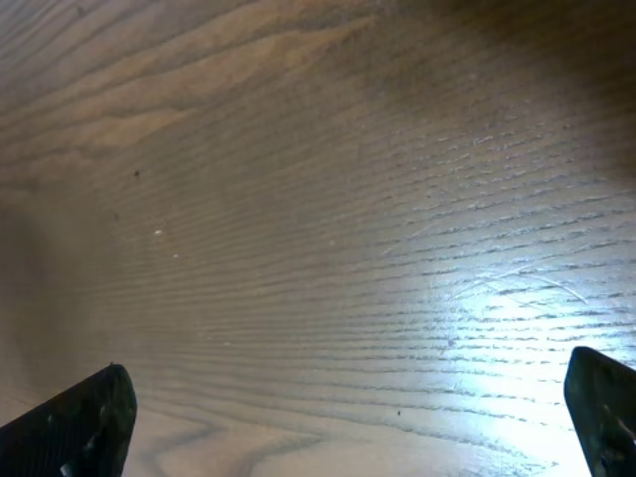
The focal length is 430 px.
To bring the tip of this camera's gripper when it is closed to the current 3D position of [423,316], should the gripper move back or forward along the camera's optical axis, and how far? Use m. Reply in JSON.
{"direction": "forward", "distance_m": 0.082}

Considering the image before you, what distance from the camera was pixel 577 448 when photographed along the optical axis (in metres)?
0.083

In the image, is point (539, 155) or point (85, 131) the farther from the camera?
point (85, 131)

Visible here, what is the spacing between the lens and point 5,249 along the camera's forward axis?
1.204ft

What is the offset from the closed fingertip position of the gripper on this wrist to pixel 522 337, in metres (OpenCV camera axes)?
(0.072, 0.003, 0.062)

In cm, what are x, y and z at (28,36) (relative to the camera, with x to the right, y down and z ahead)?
(-18.0, -12.6, 27.4)

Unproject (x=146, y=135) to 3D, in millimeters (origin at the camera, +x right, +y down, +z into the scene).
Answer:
(-93, -56, 239)

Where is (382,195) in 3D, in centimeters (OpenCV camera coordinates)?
(2.6, -1.7, 17.3)

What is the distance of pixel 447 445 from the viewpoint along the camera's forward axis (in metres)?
0.187

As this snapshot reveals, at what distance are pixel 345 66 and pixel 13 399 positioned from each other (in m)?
0.482

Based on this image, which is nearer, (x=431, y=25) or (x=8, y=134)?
(x=431, y=25)

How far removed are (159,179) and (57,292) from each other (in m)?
0.166

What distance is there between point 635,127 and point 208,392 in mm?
254

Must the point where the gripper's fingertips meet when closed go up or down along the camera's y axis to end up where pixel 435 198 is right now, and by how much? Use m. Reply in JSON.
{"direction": "up", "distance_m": 0.050}

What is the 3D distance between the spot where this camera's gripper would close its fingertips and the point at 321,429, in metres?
0.147

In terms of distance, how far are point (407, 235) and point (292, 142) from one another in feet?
0.213

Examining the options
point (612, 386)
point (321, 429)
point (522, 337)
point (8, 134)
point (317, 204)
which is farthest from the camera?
point (8, 134)

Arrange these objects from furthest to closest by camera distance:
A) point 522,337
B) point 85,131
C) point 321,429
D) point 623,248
point 85,131 > point 321,429 > point 522,337 > point 623,248

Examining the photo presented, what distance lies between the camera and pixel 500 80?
0.139 meters

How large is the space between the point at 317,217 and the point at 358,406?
9.4 cm

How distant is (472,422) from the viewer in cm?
17.7

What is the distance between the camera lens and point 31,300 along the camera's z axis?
36.7 cm

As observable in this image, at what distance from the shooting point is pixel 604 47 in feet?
0.400

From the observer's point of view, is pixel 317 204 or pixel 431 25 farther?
pixel 317 204

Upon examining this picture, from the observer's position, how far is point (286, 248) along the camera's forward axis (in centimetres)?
20.7

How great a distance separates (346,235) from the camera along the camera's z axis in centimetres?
18.7
